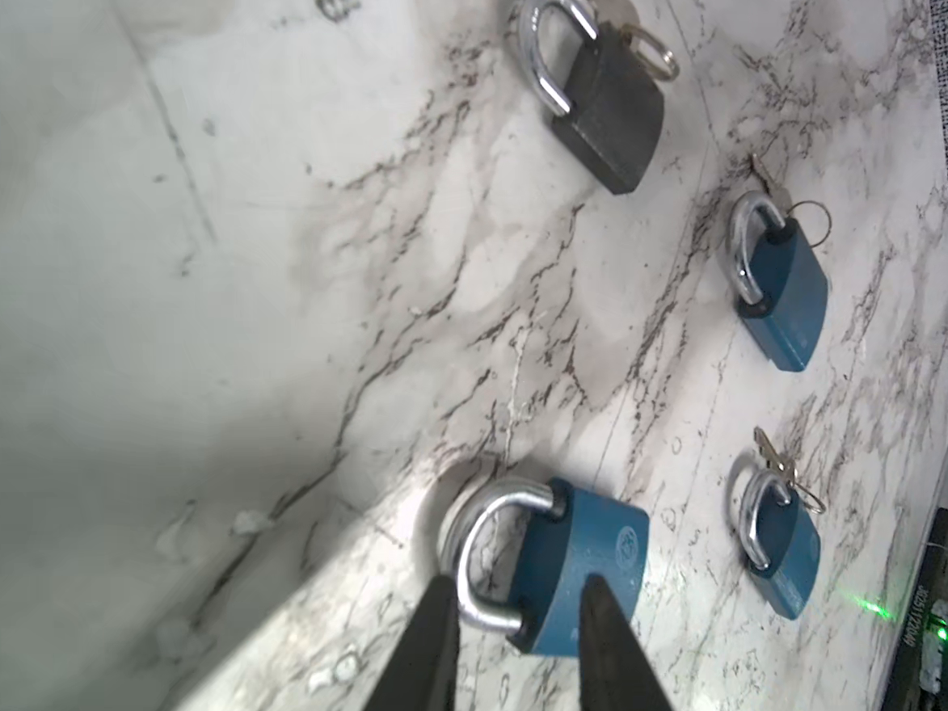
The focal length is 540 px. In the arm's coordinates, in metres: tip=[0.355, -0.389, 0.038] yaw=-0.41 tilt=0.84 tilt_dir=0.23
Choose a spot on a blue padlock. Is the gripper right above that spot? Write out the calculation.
Blue padlock: at (590, 530)
Spot straight below the gripper: (415, 550)
Error right in the image ≈ 0.042 m
Error up in the image ≈ -0.003 m
Image right, in the arm's axes = (cos(yaw), sin(yaw)) = (cos(-0.41), sin(-0.41)) = (0.917, -0.399)
Image up, in the arm's axes = (-sin(yaw), cos(yaw)) = (0.399, 0.917)
Move = error right × image right + error up × image up = 0.042 × (0.917, -0.399) + (-0.003) × (0.399, 0.917) = (0.037, -0.020) m
Goal = tip + move = (0.355, -0.389) + (0.037, -0.020) = (0.392, -0.409) m
Distance to move = √(0.037² + (-0.020)²) = 0.042 m
Lined up (within 0.02 m)? 0.042 ≥ 0.02, so no
